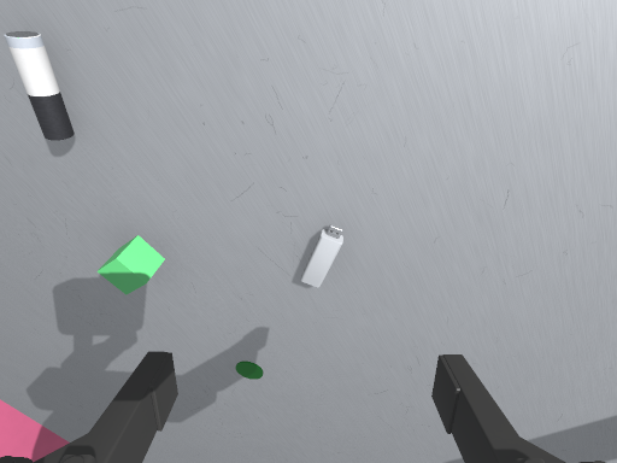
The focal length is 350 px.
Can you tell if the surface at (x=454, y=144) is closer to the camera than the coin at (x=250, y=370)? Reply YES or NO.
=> YES
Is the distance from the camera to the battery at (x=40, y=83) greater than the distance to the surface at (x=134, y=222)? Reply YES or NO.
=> NO
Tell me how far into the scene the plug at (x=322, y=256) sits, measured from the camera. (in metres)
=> approx. 0.211 metres
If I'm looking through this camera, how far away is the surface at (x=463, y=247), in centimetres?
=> approx. 19.9 centimetres
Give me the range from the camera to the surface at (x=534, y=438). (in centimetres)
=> approx. 30.0 centimetres
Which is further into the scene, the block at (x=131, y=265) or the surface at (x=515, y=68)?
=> the block at (x=131, y=265)
